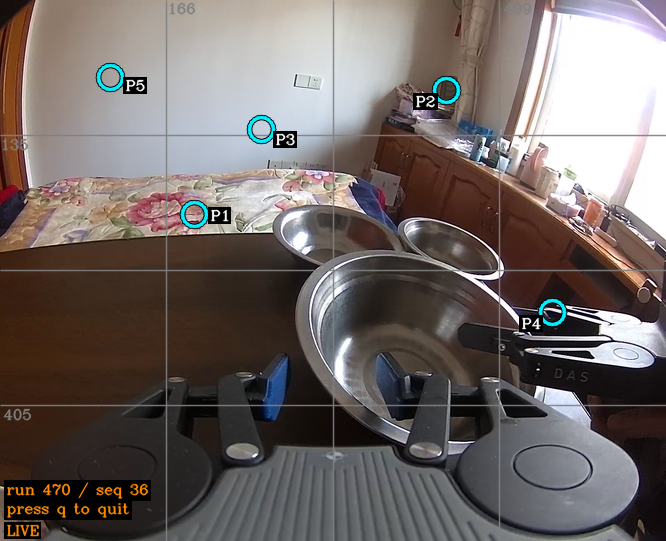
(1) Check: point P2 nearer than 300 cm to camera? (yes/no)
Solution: Yes
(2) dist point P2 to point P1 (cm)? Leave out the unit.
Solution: 198.1
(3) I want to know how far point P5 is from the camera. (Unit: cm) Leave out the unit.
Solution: 113.0
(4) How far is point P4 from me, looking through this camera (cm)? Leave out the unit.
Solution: 20.0
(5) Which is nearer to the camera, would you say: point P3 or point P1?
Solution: point P1
